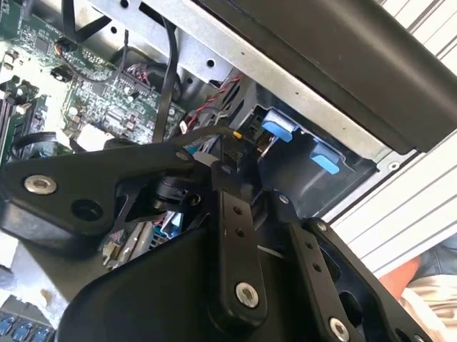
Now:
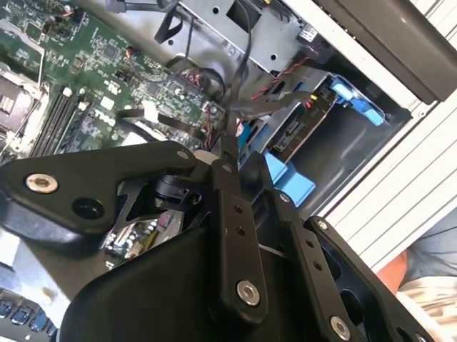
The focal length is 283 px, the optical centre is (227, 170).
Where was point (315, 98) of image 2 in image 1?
[240, 136]
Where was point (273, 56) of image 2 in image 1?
[210, 62]
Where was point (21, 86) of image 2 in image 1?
out of view
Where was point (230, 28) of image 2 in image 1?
[147, 27]
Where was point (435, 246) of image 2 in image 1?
[456, 242]
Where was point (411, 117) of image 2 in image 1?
[377, 170]
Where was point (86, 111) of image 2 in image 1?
[29, 113]
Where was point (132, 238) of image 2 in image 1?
hidden
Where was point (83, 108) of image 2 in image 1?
[22, 112]
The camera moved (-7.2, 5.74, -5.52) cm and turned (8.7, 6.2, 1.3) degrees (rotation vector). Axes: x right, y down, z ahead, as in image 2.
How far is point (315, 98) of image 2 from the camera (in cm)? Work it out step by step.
Match in image 1: (240, 136)
Lens distortion: small
Without the rotation = (240, 136) rotated by (-8.7, -6.2, -1.3) degrees = (209, 179)
Disparity in x = 209 - 315 = -106 px
Pixels from centre = 209 - 227 = -18 px
Depth = (focal length × move right - pixels from centre × move ahead) / disparity = (283 × (-7.2) - (-18) × (-5.52)) / (-106) = (-2037.6 - 99.36) / (-106) = -2136.96 / (-106) = 20.2 cm
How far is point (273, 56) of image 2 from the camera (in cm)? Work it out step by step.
Match in image 1: (210, 62)
Lens distortion: small
Without the rotation = (210, 62) rotated by (-8.7, -6.2, -1.3) degrees = (178, 109)
Disparity in x = 178 - 273 = -95 px
Pixels from centre = 178 - 227 = -49 px
Depth = (focal length × move right - pixels from centre × move ahead) / disparity = (283 × (-7.2) - (-49) × (-5.52)) / (-95) = (-2037.6 - 270.48) / (-95) = -2308.08 / (-95) = 24.3 cm
